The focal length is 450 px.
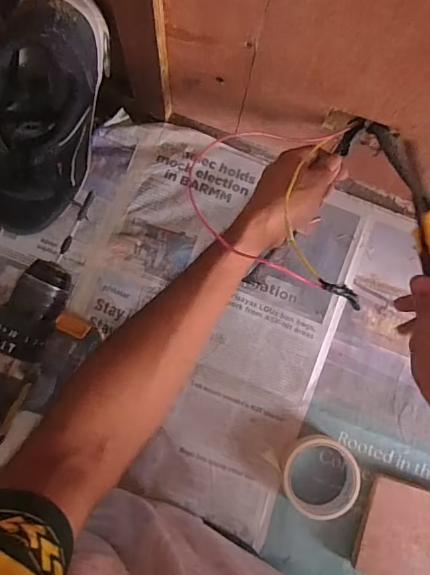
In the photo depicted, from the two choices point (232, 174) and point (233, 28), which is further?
point (232, 174)

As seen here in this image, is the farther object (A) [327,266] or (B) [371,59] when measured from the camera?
(A) [327,266]

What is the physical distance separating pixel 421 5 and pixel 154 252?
0.38 meters

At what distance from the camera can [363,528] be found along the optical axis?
0.56m

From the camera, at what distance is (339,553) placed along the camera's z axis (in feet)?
1.84

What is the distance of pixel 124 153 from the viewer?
57.9 cm

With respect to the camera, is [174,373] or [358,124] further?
[358,124]

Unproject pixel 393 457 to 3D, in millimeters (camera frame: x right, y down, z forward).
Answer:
(224, 213, 580)

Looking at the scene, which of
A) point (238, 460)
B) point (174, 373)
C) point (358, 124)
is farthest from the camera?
point (238, 460)

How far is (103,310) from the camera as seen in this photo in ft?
1.86

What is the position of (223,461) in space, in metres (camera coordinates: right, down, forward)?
(0.010, 0.212, 0.558)

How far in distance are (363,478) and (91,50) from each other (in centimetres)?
57.1

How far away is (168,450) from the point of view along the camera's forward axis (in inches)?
21.56

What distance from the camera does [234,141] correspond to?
1.928ft

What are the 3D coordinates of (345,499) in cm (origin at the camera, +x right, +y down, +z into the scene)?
(15.4, 25.1, 54.9)

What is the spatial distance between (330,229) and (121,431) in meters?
0.39

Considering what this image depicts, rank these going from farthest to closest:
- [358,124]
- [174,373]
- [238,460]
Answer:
[238,460] → [358,124] → [174,373]

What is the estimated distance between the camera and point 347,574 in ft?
1.84

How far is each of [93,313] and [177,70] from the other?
308 millimetres

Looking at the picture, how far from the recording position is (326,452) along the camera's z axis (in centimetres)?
57.4

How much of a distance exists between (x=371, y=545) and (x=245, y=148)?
52.0 centimetres

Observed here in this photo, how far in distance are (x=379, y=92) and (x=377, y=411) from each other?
385 millimetres

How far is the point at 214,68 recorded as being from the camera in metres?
0.45
